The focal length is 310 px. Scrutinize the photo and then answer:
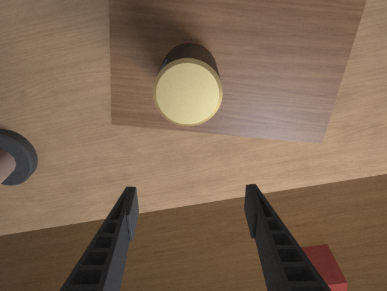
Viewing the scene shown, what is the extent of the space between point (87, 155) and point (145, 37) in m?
0.204

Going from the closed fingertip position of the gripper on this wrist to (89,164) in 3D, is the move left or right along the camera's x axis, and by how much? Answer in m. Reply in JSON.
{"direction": "left", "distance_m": 0.165}

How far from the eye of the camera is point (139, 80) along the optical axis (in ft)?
1.414

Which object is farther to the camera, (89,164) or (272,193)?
(272,193)

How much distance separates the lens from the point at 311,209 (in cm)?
138.7

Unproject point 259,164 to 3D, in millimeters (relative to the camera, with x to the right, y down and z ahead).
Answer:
(103, 31, 490)

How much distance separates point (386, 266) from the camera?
5.033ft

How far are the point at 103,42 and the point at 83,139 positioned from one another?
149 millimetres

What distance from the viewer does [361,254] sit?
150.1 cm

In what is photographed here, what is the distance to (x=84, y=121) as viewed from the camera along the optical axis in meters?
0.460

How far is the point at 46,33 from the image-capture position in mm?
405

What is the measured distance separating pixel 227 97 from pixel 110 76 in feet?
0.544

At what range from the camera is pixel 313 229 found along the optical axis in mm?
1437

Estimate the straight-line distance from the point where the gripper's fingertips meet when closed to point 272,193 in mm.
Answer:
1270

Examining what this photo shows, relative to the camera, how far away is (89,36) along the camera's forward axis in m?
0.406

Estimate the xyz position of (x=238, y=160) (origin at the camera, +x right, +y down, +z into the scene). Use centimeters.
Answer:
(7.0, 2.3, 48.7)

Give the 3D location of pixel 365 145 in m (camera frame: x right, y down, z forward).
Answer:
(0.256, 0.000, 0.474)

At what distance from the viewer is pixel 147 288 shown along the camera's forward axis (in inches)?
63.86

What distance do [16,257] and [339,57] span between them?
1.691 m

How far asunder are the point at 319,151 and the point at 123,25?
0.334m

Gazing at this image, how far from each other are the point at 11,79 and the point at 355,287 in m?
1.781
